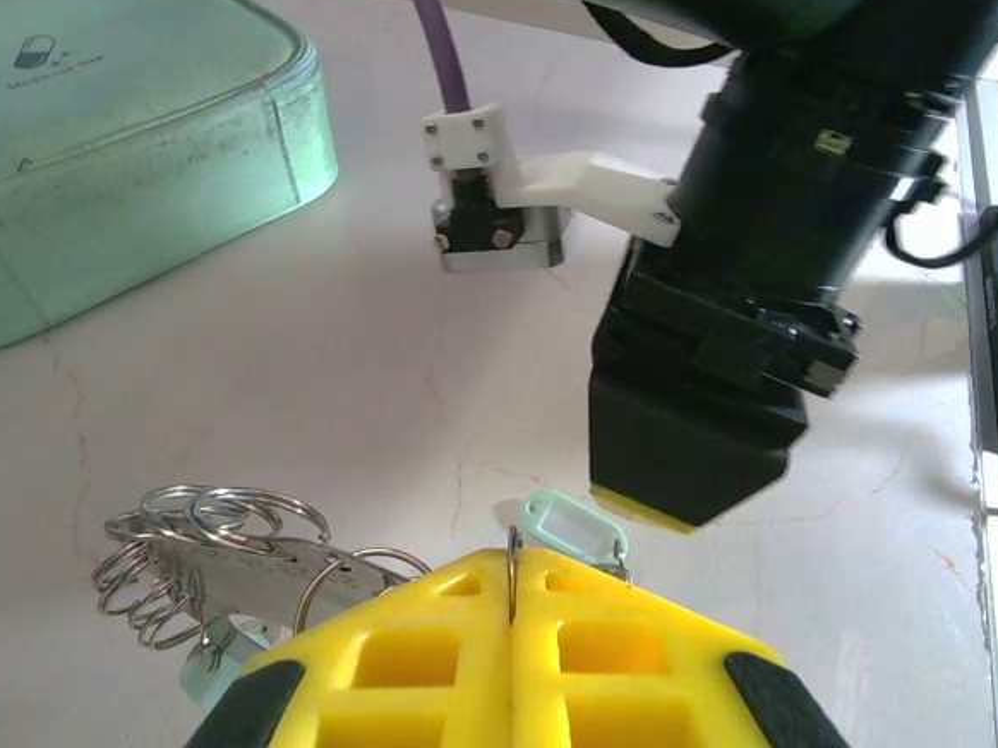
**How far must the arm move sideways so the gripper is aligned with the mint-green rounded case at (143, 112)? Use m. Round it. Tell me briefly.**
Something like 0.19m to the left.

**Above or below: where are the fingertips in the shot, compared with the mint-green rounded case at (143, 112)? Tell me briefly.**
The fingertips appear below the mint-green rounded case at (143, 112) in the shot.

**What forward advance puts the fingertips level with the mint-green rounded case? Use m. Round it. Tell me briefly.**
0.29m along the approach axis.

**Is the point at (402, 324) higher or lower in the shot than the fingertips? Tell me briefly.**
In the shot, the point at (402, 324) appears higher than the fingertips.

